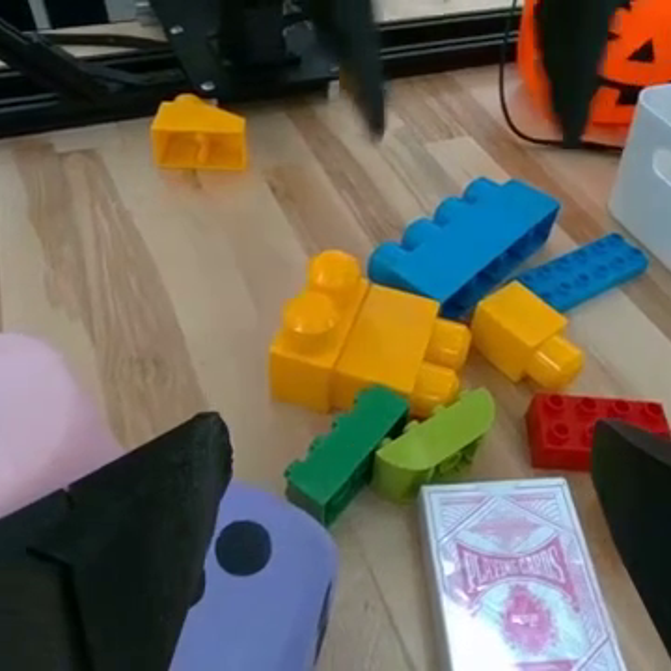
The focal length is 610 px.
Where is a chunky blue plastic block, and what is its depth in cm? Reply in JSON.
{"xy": [459, 250], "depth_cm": 34.8}
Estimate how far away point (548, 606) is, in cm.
23.3
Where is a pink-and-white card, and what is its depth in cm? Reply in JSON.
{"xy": [522, 608], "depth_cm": 23.2}
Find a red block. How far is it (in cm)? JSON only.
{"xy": [563, 416], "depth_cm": 29.2}
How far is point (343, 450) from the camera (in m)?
0.259
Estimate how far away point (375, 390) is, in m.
0.280
